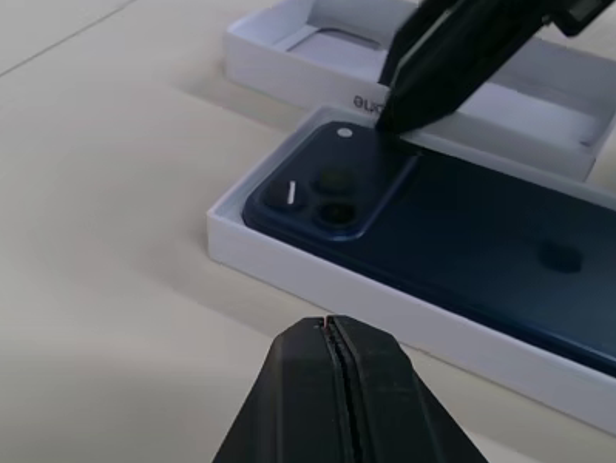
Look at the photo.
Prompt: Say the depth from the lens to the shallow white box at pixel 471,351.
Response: 177 mm

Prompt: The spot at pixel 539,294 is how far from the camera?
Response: 184 mm

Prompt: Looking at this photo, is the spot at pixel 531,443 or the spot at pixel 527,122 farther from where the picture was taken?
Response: the spot at pixel 527,122

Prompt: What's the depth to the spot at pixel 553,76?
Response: 306 mm

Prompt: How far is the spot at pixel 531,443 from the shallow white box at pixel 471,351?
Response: 30 mm

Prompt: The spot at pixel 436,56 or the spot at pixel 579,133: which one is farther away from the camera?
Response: the spot at pixel 579,133

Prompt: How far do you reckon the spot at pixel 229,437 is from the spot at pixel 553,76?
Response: 284 mm

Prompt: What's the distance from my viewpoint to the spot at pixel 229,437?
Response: 73 mm

